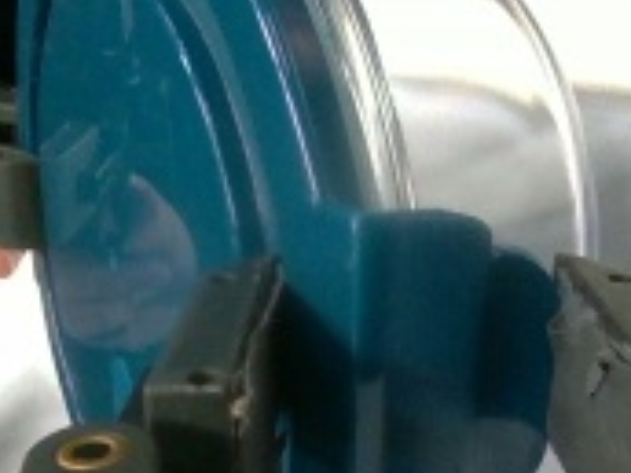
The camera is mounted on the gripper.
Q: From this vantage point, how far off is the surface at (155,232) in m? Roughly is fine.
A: Approx. 0.17 metres.
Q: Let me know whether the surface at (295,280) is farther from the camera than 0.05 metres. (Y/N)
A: Y.
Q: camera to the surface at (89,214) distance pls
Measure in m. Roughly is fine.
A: Approx. 0.19 metres.
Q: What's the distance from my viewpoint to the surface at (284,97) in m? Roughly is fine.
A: Approx. 0.09 metres.
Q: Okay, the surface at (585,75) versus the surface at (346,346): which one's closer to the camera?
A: The surface at (346,346).
